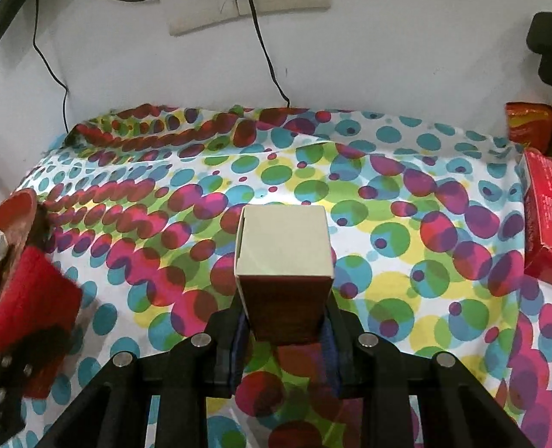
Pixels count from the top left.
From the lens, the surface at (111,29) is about 21.4 cm away.
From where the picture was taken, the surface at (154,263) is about 16.8 cm away.
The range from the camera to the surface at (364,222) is 15.7 cm.
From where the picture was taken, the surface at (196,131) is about 28.1 cm away.
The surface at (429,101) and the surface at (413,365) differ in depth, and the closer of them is the surface at (413,365).
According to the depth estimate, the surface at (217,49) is 22.5 cm from the camera.
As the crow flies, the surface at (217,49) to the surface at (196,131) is 9.8 cm.
